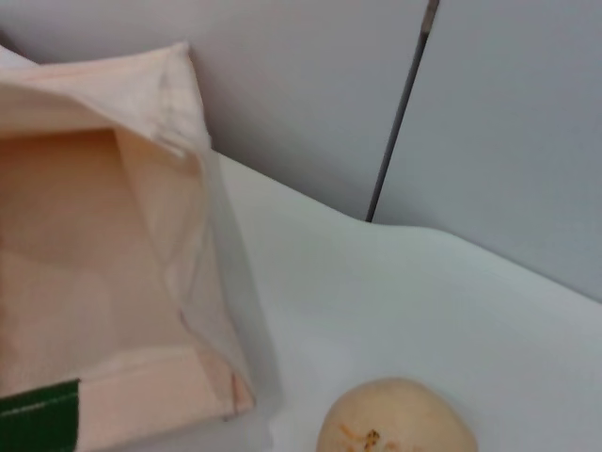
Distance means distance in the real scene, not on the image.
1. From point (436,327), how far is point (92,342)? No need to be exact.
18 centimetres
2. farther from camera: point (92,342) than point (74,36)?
no
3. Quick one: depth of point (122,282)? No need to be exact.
31 centimetres
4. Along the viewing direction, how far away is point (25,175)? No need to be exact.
35 centimetres
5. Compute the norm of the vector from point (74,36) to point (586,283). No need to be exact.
40 centimetres
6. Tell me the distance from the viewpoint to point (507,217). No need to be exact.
33 centimetres
